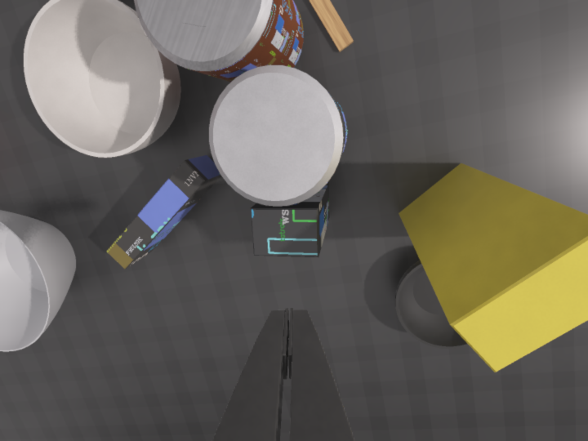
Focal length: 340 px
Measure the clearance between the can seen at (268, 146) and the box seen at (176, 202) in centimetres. about 4.1 centimetres
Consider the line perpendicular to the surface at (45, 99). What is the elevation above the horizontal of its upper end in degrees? about 3°
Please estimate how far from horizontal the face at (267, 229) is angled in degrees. about 0°
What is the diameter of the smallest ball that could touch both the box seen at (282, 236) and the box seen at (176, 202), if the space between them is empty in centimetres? about 5.2 centimetres
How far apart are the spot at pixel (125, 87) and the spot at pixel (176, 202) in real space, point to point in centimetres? about 11.4 centimetres
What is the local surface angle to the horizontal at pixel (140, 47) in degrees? about 0°
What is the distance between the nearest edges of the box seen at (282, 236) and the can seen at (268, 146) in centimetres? about 0.4 centimetres
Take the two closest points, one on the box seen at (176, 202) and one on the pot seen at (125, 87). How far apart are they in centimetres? about 2.8 centimetres
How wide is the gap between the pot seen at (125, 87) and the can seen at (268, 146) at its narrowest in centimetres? about 5.8 centimetres
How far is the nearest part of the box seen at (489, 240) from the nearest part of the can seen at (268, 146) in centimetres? about 6.8 centimetres
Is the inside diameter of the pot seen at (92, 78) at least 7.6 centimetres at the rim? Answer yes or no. yes
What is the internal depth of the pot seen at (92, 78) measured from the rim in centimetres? about 4.7 centimetres
